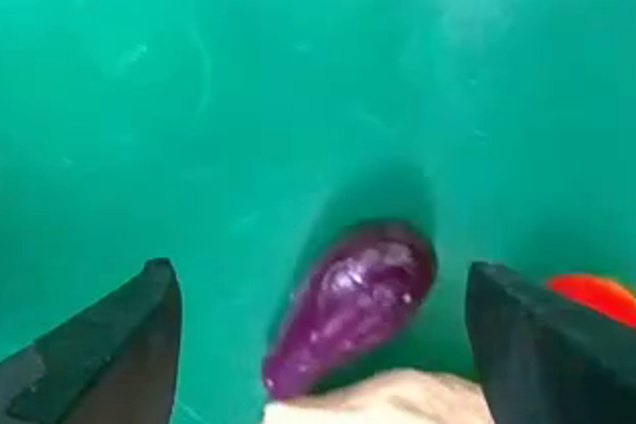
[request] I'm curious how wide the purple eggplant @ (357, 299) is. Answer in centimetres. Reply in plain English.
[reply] The purple eggplant @ (357, 299) is approximately 2.3 centimetres in width.
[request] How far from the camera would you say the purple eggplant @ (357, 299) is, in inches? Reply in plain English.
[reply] Looking through the camera, the purple eggplant @ (357, 299) is about 6.0 inches away.
